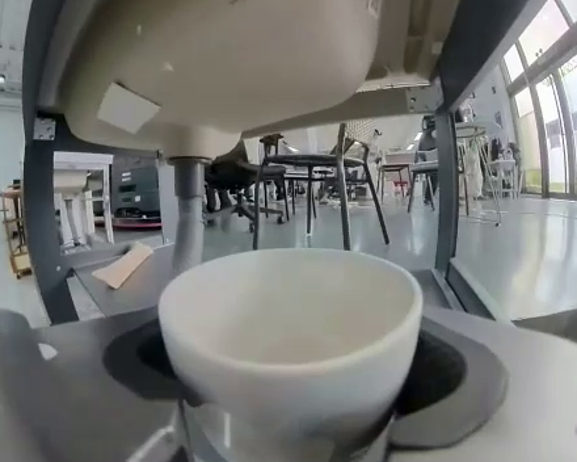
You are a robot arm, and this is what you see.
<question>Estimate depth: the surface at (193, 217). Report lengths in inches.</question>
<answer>9.6 in</answer>
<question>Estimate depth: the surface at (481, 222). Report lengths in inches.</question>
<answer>44.0 in</answer>
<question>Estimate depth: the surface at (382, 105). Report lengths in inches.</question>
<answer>10.5 in</answer>
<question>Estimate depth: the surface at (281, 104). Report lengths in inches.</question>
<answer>7.3 in</answer>
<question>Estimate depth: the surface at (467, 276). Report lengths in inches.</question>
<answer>7.5 in</answer>
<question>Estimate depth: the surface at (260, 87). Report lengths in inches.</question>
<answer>5.9 in</answer>
